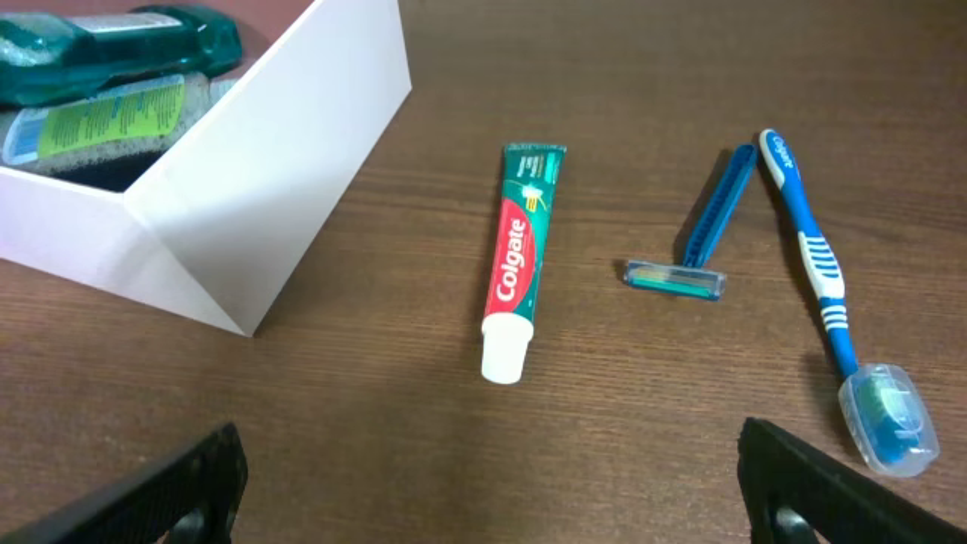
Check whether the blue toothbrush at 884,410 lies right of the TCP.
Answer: Yes
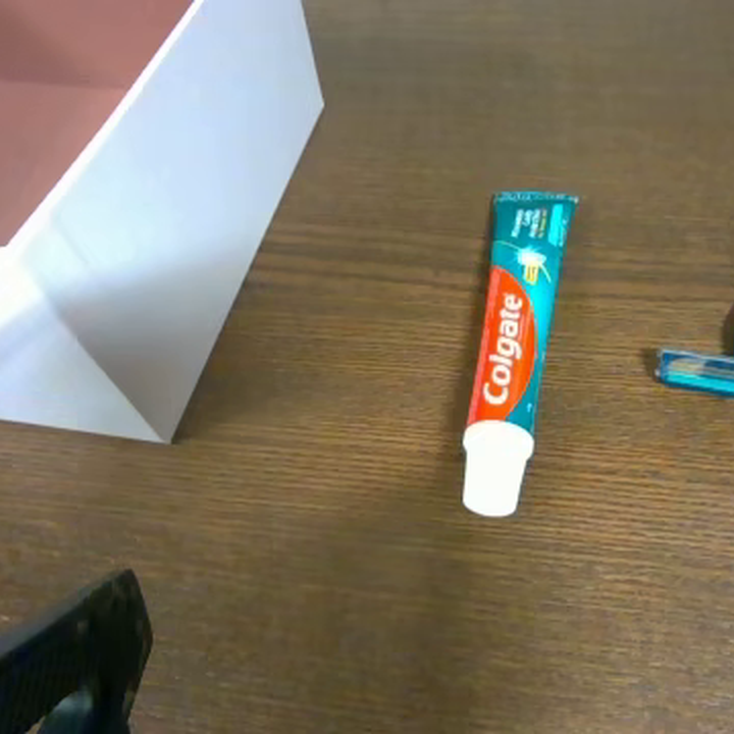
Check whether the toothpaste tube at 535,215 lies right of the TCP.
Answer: Yes
